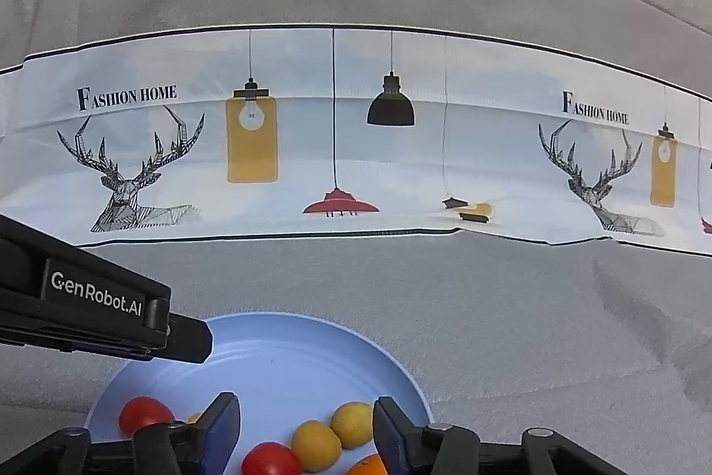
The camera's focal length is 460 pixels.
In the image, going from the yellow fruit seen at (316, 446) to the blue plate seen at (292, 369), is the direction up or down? up
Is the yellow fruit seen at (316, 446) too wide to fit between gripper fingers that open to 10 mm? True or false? true
